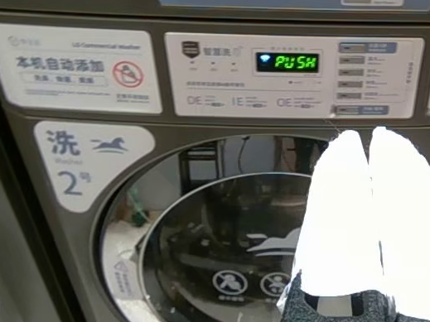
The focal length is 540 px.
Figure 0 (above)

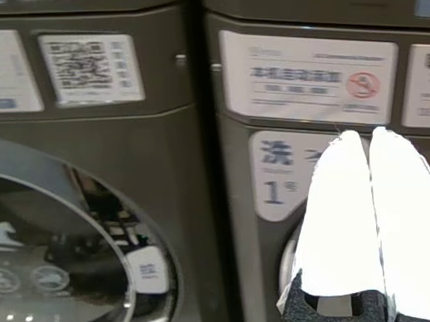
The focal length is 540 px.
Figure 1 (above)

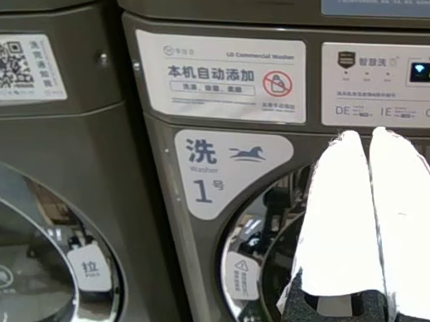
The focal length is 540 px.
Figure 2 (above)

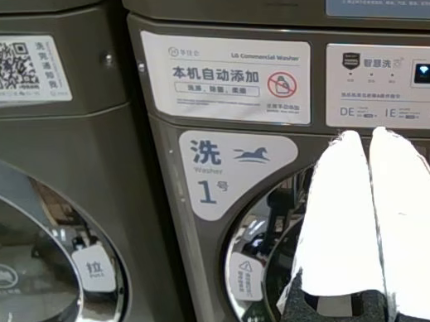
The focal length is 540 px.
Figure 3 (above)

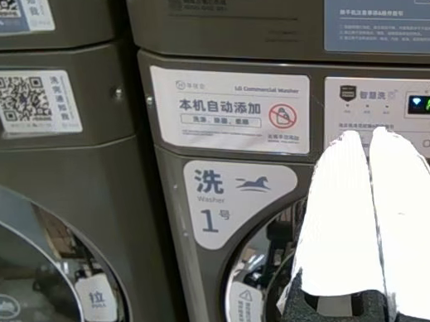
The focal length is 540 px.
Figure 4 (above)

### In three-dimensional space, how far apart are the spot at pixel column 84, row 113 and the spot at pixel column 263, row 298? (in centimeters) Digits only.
36.8

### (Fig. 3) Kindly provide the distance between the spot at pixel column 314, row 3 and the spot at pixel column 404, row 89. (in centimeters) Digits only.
13.8

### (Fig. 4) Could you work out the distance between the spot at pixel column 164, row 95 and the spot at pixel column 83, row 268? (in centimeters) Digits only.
34.8

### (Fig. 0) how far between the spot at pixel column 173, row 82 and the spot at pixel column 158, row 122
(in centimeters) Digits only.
6.0

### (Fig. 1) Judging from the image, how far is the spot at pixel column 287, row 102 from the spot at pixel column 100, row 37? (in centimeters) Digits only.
22.0

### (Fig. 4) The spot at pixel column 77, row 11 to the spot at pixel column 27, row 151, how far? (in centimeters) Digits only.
20.9

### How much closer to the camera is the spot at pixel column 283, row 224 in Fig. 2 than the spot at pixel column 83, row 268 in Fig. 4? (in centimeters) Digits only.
13.6

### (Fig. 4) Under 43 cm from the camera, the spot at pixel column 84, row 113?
no

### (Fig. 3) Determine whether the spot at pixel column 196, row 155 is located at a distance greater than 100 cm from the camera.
no

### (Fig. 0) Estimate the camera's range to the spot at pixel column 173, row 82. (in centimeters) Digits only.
63.4

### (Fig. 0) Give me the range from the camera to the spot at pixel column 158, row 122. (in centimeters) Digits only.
67.2

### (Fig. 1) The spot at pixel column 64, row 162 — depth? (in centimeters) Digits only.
75.7

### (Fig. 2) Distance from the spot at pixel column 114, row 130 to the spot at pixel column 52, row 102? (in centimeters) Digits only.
8.0

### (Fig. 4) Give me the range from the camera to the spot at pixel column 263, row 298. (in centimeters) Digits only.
81.7

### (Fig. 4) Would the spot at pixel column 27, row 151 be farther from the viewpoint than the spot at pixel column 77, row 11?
yes

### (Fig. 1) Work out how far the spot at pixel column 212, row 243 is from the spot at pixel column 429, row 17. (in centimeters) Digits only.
48.9

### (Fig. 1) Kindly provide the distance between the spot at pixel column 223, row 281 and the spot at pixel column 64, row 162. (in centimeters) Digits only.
33.2

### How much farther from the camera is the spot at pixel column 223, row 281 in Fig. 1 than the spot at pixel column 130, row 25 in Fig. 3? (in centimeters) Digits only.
28.7

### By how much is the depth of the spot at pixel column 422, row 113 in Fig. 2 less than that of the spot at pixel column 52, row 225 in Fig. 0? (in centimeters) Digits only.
25.7

